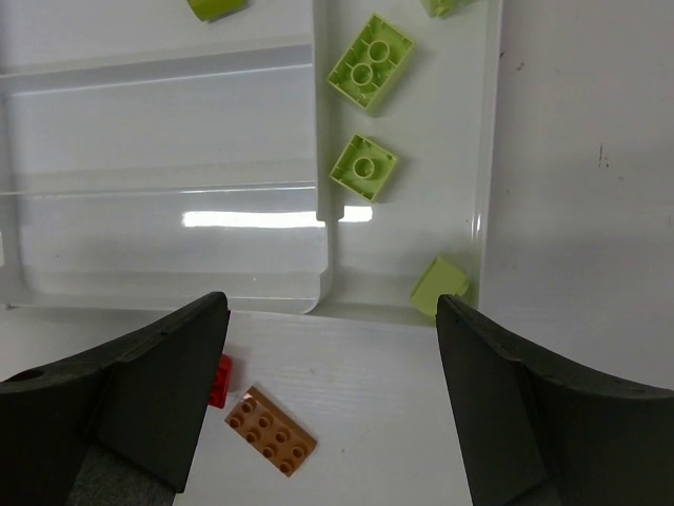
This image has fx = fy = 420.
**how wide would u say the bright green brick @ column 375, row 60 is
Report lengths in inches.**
around 1.3 in

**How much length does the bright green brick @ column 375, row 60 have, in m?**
around 0.047 m

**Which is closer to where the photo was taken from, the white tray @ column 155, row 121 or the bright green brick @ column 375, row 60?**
the bright green brick

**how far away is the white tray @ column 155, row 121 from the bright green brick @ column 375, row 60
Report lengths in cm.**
around 16.5 cm

